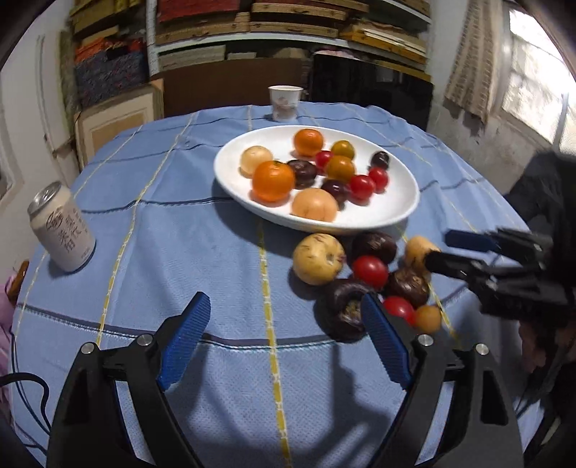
Operator: Estimate the camera's range to the surface at (364, 396). Use centimeters. A rough figure will do. Write numbers in words.
Robot: Twelve centimetres.
Operator: How far off is the surface at (232, 165) from whoever took this picture (centimeters)? A rough figure will do. Write numbers in words.
Robot: Twenty-six centimetres.
Operator: Let me know the depth of the surface at (416, 225). Use centimeters. A rough figure will do. Write numbers in words.
Robot: Twenty-four centimetres.
